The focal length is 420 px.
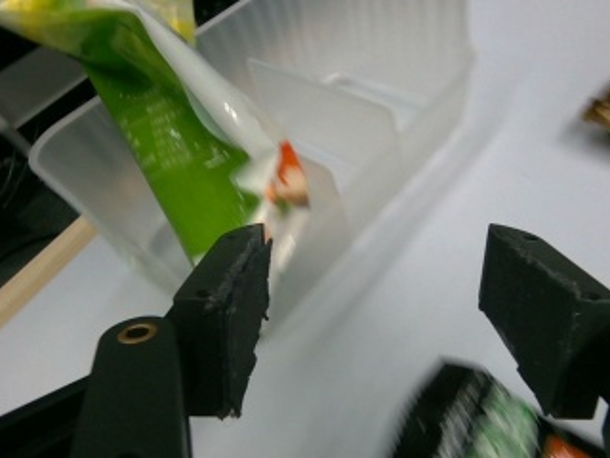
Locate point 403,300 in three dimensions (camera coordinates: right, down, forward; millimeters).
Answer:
(53, 39, 220)

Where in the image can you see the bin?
(393, 105)

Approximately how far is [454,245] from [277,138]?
0.12 meters

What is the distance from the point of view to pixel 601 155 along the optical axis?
24.1 cm

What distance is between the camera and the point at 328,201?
20.5cm

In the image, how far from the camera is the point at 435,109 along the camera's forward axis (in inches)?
9.45

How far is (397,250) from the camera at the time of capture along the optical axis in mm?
240

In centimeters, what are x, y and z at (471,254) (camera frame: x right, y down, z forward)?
(9.4, 1.4, 22.5)

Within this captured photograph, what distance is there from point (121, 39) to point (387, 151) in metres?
0.13

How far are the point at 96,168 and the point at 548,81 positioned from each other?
0.31 meters

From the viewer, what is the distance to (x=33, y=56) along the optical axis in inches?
53.10

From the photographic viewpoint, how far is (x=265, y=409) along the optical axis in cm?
20.6

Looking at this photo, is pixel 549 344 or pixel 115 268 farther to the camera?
pixel 115 268

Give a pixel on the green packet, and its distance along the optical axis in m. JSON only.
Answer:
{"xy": [178, 144], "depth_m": 0.195}

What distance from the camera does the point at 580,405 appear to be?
70 mm

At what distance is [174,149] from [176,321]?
14.1 cm

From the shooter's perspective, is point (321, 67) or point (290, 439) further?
point (321, 67)

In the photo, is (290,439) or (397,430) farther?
(290,439)

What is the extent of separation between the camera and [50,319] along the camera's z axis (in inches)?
10.91
